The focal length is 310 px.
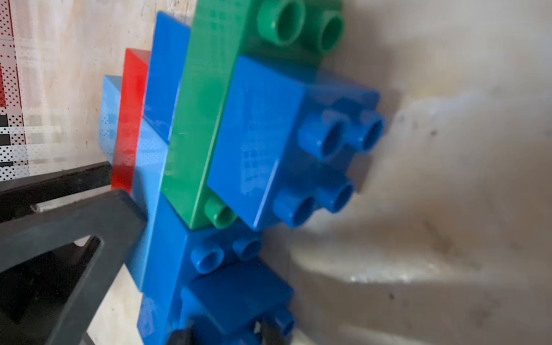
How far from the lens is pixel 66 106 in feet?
0.888

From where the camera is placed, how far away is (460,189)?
0.236 feet

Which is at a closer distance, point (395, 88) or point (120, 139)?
point (395, 88)

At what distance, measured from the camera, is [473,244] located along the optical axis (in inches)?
2.84

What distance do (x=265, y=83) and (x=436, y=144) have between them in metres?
0.038

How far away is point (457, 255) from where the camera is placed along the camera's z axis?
0.245 ft

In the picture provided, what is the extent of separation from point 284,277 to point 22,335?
0.316 feet

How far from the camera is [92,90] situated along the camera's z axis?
0.711 feet

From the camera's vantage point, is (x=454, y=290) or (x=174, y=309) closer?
(x=454, y=290)

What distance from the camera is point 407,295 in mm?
83

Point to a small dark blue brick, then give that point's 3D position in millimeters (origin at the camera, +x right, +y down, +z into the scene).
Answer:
(231, 311), at (-13, 37, 89)

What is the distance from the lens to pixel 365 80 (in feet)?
0.270

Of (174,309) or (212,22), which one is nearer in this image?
(212,22)

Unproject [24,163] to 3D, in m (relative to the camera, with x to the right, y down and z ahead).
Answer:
(-0.460, -0.016, 0.497)

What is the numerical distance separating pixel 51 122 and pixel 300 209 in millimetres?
365

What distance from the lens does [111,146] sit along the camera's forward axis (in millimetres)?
127

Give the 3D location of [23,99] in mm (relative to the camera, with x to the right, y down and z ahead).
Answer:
(-399, -108, 430)
